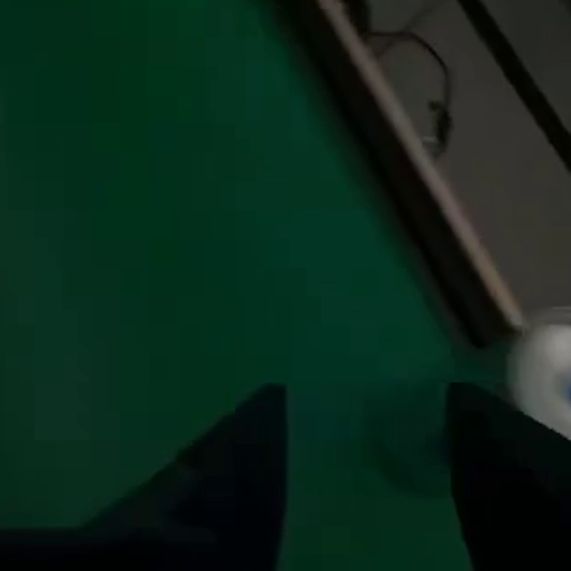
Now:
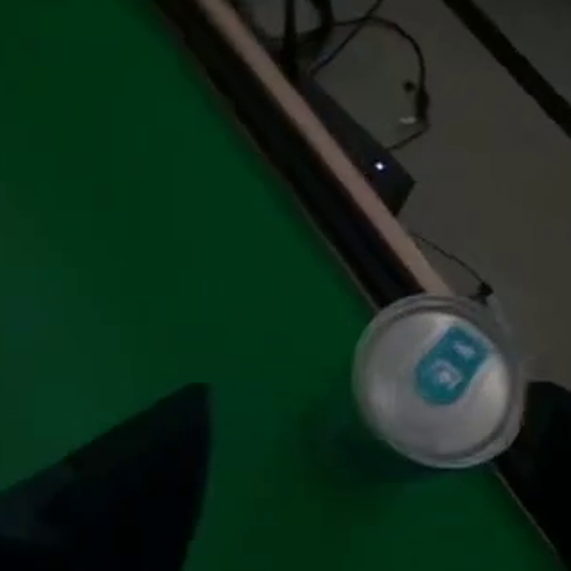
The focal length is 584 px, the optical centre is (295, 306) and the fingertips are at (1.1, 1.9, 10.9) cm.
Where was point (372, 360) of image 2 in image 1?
[522, 361]
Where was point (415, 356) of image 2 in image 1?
[564, 365]
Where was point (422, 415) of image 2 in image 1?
[568, 419]
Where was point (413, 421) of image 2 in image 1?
[559, 423]
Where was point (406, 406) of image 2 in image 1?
[553, 409]
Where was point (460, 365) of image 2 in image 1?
out of view
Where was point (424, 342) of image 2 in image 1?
out of view
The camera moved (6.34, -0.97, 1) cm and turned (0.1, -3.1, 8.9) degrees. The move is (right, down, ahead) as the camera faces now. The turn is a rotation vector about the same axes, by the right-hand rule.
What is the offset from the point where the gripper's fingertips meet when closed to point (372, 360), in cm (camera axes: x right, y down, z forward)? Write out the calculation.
In image 1: (522, 361)
Lens distortion: small
Corrected for the turn = (522, 361) rotated by (-0.1, 3.1, -8.9) degrees = (565, 324)
Parallax in x = 565 − 372 = 193 px
Pixels from centre = 565 − 295 = 270 px
Depth = (focal length × move right − pixels from centre × move ahead) / parallax = (584 × 6.34 − 270 × 1) / 193 = (3702.56 − 270) / 193 = 3432.56 / 193 = 17.8 cm
Right of the camera = (x − centre x) × depth / focal length = (372 − 295) × 17.8 / 584 = 2.3 cm
Down from the camera = (y − centre y) × depth / focal length = (360 − 306) × 17.8 / 584 = 1.6 cm
From the fingertips = (right, down, depth) − fingertips = (2.3, 1.6, 17.8) − (1.1, 1.9, 10.9) = (1.2, -0.3, 6.9) cm
Between the fingers? no
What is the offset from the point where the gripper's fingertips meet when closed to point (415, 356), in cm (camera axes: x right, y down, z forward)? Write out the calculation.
In image 1: (564, 365)
Lens distortion: small
Corrected for the turn = (564, 365) rotated by (-0.1, 3.1, -8.9) degrees = (609, 322)
Parallax in x = 609 − 415 = 194 px
Pixels from centre = 609 − 295 = 314 px
Depth = (focal length × move right − pixels from centre × move ahead) / parallax = (584 × 6.34 − 314 × 1) / 194 = (3702.56 − 314) / 194 = 3388.56 / 194 = 17.5 cm
Right of the camera = (x − centre x) × depth / focal length = (415 − 295) × 17.5 / 584 = 3.6 cm
Down from the camera = (y − centre y) × depth / focal length = (356 − 306) × 17.5 / 584 = 1.5 cm
From the fingertips = (right, down, depth) − fingertips = (3.6, 1.5, 17.5) − (1.1, 1.9, 10.9) = (2.5, -0.4, 6.6) cm
Between the fingers? no
